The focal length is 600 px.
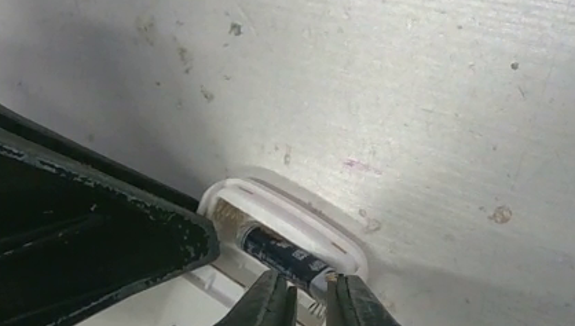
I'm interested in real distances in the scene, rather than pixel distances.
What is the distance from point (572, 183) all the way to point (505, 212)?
0.061 ft

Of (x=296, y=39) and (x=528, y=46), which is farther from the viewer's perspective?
(x=296, y=39)

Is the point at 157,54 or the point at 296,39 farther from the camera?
the point at 157,54

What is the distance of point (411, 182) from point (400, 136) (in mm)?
13

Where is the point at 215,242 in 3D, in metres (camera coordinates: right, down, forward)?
(-0.021, 0.024, 0.180)

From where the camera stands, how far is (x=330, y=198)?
0.587 ft

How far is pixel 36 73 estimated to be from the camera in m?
0.222

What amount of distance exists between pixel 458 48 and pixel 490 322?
76mm

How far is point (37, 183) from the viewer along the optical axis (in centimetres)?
15.4

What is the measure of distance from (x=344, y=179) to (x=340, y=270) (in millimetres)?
27

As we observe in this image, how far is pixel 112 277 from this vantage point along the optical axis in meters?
0.167

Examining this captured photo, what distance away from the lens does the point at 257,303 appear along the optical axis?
11.6cm

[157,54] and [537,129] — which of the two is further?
[157,54]

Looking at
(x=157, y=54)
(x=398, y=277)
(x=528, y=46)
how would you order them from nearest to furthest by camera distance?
(x=528, y=46) → (x=398, y=277) → (x=157, y=54)

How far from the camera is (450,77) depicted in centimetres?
15.9

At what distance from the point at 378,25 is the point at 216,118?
0.059 m

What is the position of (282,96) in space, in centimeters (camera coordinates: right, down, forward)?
(-0.1, -1.9, 18.1)

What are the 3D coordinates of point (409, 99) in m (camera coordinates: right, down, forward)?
(0.034, -0.017, 0.164)

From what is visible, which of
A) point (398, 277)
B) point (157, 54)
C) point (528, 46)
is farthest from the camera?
point (157, 54)

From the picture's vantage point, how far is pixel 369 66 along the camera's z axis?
0.551ft

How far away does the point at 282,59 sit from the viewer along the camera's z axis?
179 millimetres

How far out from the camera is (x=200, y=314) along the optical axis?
19.2 cm
